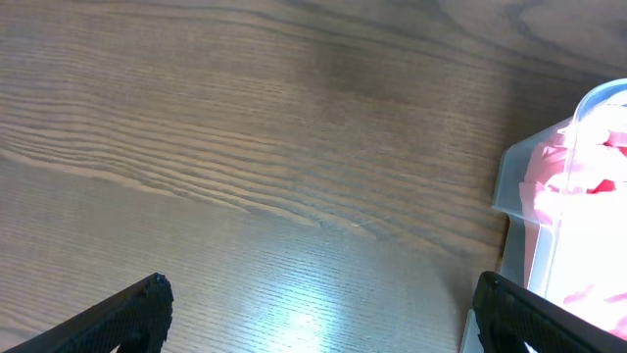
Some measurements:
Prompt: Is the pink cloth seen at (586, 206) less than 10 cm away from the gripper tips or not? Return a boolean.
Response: false

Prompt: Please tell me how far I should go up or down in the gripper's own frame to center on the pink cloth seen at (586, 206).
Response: down 4.1 cm

